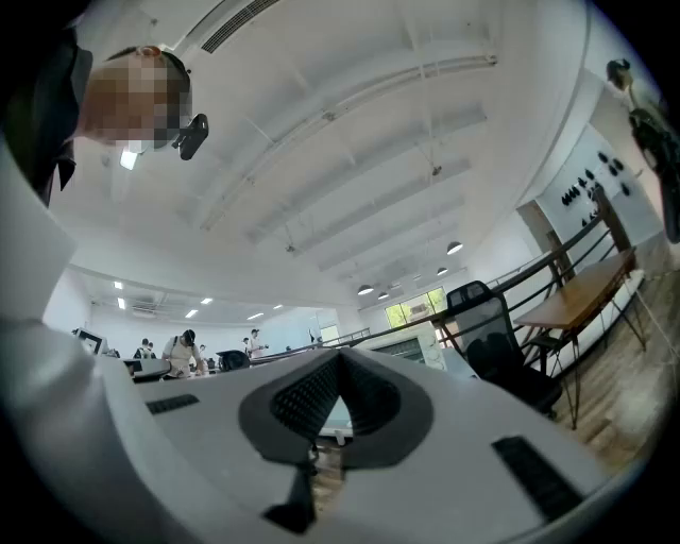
[request] Of the spot at pixel 339,235 and the spot at pixel 370,148, which lies nearer to the camera?
[reply] the spot at pixel 370,148
[request] I'd like the distance from the camera to the spot at pixel 465,163.
[reply] 283 cm
[request] In terms of distance from the camera, does the spot at pixel 334,128 exceed the spot at pixel 420,218? Reply YES or NO.
[reply] NO
[request] What's the camera's distance to the spot at pixel 366,155?
[reply] 244 cm
[request] Please verify whether the lens is less than 200 cm from the spot at pixel 419,227. Reply YES or NO.
[reply] NO
